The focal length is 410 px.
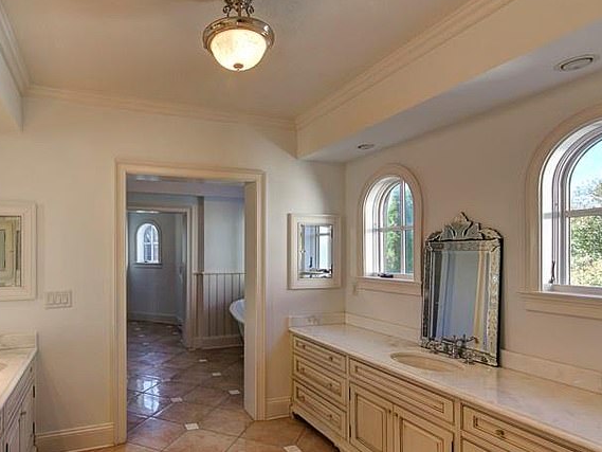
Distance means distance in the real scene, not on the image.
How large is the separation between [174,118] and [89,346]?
1834 mm

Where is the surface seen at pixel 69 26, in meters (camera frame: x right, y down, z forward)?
(-1.20, -1.03, 1.99)

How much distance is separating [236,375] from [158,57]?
3459mm

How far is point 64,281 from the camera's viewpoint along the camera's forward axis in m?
2.61

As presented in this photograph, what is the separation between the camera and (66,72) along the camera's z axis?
2.45 metres

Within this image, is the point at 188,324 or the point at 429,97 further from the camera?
the point at 188,324

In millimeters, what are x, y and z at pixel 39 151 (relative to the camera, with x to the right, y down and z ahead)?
(-1803, -514, 2571)

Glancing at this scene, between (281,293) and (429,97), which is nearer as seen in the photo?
(429,97)

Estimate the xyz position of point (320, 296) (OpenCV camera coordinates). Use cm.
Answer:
(13, 64, 368)

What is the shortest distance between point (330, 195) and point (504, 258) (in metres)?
1.57

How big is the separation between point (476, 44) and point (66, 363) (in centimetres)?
306

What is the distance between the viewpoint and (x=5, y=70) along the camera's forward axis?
2.08 meters

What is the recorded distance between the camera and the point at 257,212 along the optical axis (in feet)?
11.2

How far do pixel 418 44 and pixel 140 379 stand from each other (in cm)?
394

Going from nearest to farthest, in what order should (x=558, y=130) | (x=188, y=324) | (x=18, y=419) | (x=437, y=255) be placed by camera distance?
(x=18, y=419) → (x=558, y=130) → (x=437, y=255) → (x=188, y=324)

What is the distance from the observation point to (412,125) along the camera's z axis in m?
2.87

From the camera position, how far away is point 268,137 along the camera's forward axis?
3.52m

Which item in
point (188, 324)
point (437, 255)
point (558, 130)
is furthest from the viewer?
point (188, 324)

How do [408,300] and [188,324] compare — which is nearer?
[408,300]

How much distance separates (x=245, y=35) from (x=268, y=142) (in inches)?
68.4

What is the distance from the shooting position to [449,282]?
2888mm

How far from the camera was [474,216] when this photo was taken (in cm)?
280

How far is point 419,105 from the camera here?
2.50 metres
